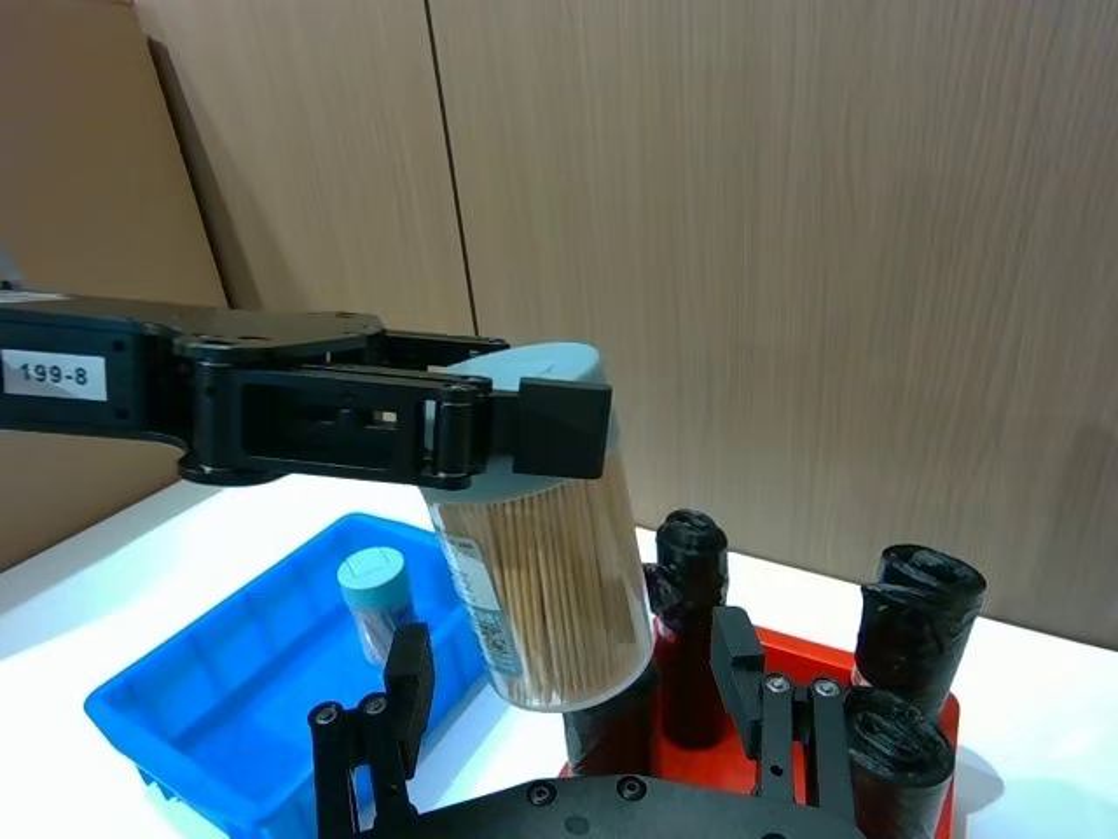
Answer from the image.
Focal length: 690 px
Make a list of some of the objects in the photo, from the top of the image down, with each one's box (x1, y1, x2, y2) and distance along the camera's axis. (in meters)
cardboard box: [0, 0, 225, 568]; 0.725 m
black wrapped bottle: [646, 510, 728, 748]; 0.385 m
blue plastic basket: [86, 514, 484, 839]; 0.500 m
black wrapped bottle: [854, 545, 987, 718]; 0.328 m
small clear bottle: [337, 547, 418, 668]; 0.494 m
red plastic basket: [652, 629, 959, 839]; 0.431 m
black wrapped bottle: [562, 661, 659, 776]; 0.293 m
black wrapped bottle: [845, 687, 954, 839]; 0.250 m

